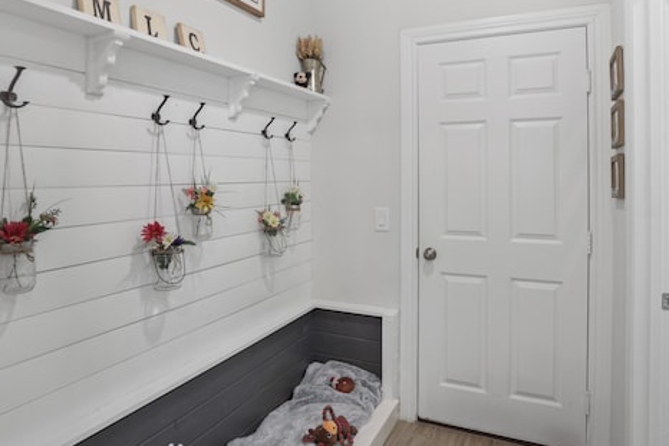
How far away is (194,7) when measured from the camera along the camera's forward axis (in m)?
1.77

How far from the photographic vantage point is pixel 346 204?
8.50ft

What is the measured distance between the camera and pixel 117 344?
1500 mm

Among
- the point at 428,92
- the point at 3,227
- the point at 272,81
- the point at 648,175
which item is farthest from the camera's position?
the point at 428,92

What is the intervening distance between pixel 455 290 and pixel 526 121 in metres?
0.93

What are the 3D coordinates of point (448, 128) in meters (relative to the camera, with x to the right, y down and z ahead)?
(0.60, -0.50, 2.33)

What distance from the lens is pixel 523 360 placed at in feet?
7.45

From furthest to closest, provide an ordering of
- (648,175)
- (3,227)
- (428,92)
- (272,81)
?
(428,92), (272,81), (648,175), (3,227)

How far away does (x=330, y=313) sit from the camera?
103 inches

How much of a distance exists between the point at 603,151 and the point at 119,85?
6.68ft

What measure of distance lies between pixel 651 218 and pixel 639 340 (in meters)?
0.41

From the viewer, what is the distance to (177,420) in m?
1.70

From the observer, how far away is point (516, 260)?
224cm

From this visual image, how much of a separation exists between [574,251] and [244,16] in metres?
1.93

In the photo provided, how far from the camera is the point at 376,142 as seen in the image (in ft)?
8.16

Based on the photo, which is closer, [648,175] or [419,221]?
[648,175]

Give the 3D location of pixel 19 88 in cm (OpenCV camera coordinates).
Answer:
(-85, -36, 118)

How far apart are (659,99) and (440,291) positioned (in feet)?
4.38

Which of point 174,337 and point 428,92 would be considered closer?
point 174,337

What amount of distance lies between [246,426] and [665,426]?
1.60 meters

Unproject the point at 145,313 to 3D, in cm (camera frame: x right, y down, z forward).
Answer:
(-67, 31, 159)

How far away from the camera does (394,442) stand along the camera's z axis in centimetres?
233
